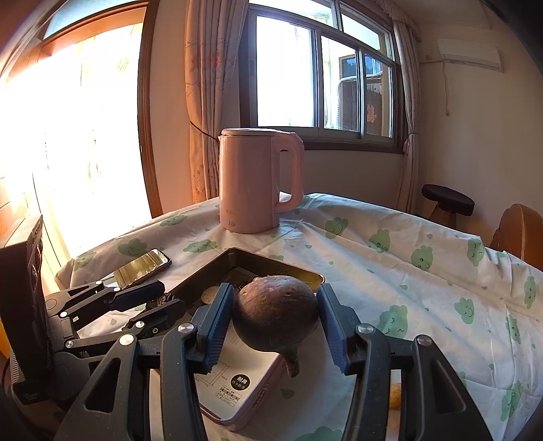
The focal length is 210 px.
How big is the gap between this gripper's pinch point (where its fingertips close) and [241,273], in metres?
0.189

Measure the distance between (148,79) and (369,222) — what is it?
3.696ft

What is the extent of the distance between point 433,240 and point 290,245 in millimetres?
283

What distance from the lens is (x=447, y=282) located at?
26.0cm

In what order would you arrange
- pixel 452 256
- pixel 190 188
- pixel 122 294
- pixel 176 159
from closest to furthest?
pixel 122 294, pixel 452 256, pixel 176 159, pixel 190 188

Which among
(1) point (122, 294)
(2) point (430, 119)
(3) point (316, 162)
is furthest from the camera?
(2) point (430, 119)

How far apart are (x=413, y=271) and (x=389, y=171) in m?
1.929

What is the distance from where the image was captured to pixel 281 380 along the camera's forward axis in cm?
16.8

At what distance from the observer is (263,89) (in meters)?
1.072

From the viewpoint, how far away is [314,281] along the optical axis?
10.02 inches

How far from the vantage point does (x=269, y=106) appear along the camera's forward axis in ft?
3.748

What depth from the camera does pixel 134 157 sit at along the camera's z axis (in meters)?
0.843

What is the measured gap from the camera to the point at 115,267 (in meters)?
0.312

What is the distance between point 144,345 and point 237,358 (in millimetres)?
152

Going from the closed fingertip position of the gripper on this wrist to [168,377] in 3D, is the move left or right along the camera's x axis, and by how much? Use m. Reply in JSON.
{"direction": "left", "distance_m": 0.034}

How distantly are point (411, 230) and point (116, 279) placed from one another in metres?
0.550

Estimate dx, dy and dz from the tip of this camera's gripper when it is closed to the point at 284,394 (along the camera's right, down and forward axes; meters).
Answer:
(0.009, 0.115, 0.024)

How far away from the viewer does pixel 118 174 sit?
0.828m

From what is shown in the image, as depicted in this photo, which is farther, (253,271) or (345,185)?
(345,185)

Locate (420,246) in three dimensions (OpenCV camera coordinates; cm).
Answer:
(27.1, 2.4, 31.7)

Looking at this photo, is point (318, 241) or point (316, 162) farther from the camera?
point (316, 162)

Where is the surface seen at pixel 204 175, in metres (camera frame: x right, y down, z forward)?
(-0.332, -0.280, 0.938)

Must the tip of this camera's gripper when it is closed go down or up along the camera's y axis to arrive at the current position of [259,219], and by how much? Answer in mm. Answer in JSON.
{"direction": "up", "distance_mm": 65}

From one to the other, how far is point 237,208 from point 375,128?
6.361ft

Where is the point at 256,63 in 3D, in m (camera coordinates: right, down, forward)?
(-0.102, -0.990, 0.910)

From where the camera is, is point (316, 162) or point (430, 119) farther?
point (430, 119)

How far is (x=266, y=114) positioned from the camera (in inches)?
45.60
